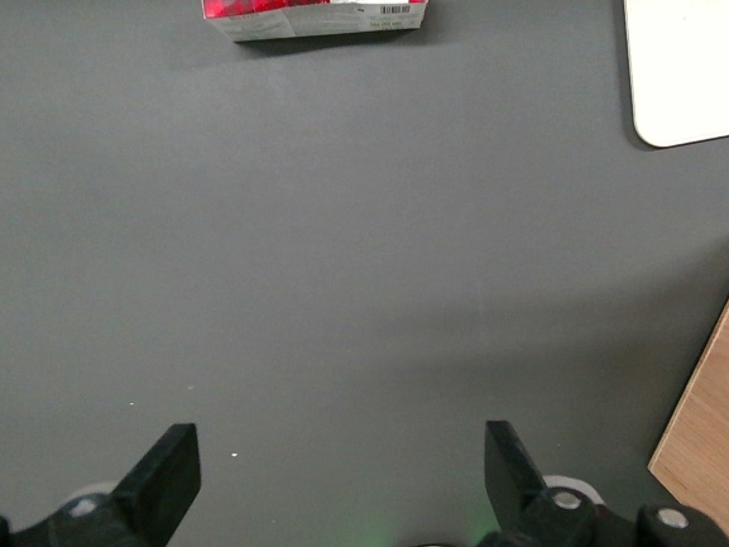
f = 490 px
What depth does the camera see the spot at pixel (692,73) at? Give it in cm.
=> About 53.9 centimetres.
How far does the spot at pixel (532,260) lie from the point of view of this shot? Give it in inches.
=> About 23.2 inches.
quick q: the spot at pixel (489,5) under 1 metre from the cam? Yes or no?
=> Yes.
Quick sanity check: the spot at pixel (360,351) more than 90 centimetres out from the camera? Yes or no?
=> No.
